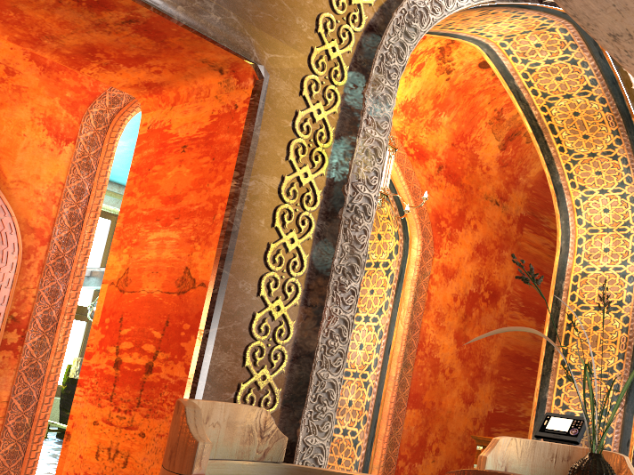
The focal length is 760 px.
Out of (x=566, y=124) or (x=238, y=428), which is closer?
(x=238, y=428)

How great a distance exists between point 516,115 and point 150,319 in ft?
22.1

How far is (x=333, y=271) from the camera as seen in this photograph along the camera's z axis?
13.1 ft

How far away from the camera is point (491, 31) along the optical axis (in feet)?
20.4

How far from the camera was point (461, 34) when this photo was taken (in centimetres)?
630

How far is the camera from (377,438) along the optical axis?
8.63 meters

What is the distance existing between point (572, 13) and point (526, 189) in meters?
8.47

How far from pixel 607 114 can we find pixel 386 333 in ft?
12.5

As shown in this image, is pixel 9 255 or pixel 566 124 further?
pixel 566 124

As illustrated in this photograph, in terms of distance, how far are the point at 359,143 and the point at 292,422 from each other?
148cm

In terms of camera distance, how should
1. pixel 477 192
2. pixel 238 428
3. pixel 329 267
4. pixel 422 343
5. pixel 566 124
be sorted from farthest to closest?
1. pixel 477 192
2. pixel 422 343
3. pixel 566 124
4. pixel 329 267
5. pixel 238 428

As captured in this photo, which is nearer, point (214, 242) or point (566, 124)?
point (214, 242)

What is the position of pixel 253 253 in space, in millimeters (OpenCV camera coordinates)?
(-291, 83, 3812)

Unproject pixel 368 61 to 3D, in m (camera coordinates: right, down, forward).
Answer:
(0.27, -0.96, 4.31)

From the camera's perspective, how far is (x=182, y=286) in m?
3.90

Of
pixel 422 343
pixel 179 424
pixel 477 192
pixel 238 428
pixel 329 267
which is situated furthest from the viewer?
pixel 477 192

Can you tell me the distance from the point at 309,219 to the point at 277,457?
5.96 ft

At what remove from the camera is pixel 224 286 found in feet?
12.2

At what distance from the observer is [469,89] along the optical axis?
9066mm

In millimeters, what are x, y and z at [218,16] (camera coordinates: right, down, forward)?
(-437, -995, 3745)

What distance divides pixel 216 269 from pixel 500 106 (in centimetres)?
653

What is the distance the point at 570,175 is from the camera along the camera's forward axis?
7132mm

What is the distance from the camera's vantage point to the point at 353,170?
4.10 m
